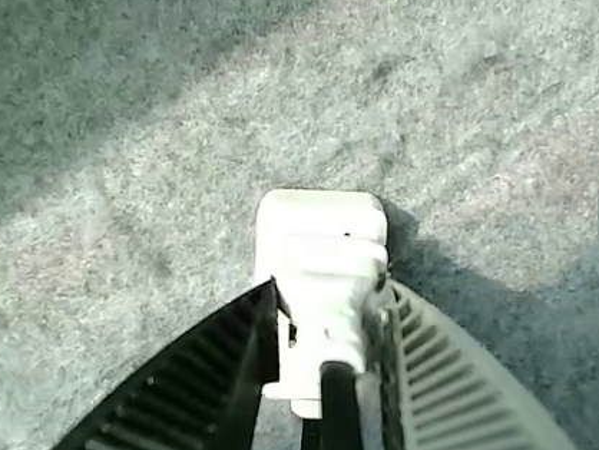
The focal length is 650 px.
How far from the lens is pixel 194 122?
16.2cm

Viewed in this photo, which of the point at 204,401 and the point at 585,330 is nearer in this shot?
the point at 204,401

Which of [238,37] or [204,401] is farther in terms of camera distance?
[238,37]

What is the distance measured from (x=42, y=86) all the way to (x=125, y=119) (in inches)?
0.86

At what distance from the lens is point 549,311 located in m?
0.166

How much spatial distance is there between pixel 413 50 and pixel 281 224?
0.174 ft

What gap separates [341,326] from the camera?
122mm

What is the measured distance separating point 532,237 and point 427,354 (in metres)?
0.070

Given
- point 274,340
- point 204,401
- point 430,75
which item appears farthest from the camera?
point 430,75

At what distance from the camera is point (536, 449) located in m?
0.083

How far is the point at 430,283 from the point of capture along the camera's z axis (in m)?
0.167

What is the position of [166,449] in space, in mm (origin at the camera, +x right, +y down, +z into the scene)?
(-18, 30, 89)

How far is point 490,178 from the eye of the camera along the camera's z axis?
16.0 cm

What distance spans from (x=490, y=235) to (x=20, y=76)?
12.4cm

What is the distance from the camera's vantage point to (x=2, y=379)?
0.178m

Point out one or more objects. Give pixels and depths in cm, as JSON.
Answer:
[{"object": "grey carpet", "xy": [80, 82], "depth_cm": 16.2}, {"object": "white two-prong plug", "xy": [323, 242], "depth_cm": 14.0}]

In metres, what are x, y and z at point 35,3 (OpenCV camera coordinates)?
(-0.064, -0.054, 0.159)

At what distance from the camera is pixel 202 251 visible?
0.169m
